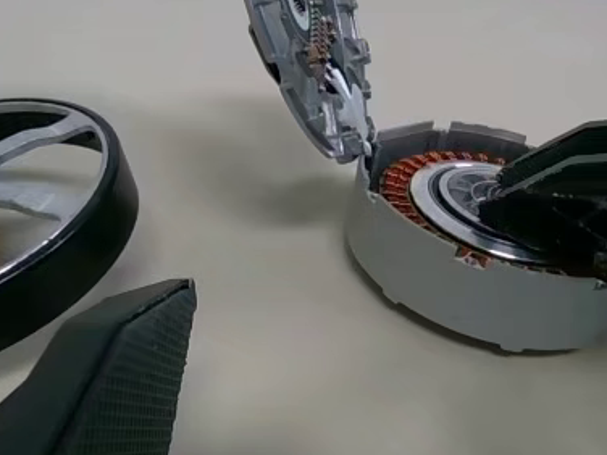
(1) Distance of pixel (52, 360) from the lens?
Solution: around 2.8 inches
(2) How far into the scene is pixel (475, 275), counting from the camera?
Solution: around 6.3 inches
(3) Pixel (34, 415) vs pixel (385, 375), which is nearer the lens?
Solution: pixel (34, 415)
(4) How far are pixel (551, 250) and pixel (302, 276) from each other?
Solution: around 2.8 inches
